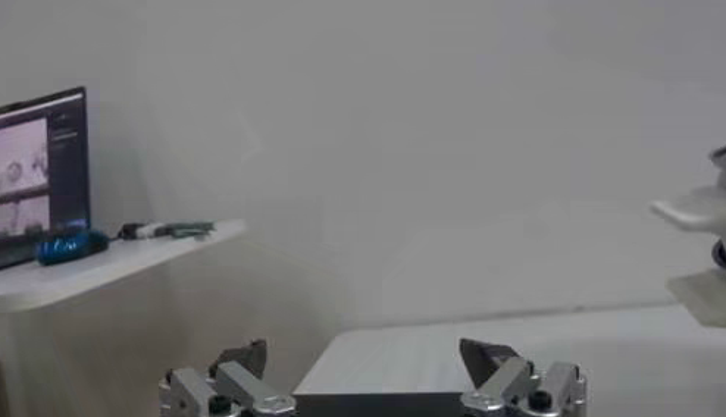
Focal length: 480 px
- range to the laptop: 0.724 meters
- the surface at (438, 336) distance from lens: 0.670 meters
- measured depth of the surface at (413, 267): 0.728 meters
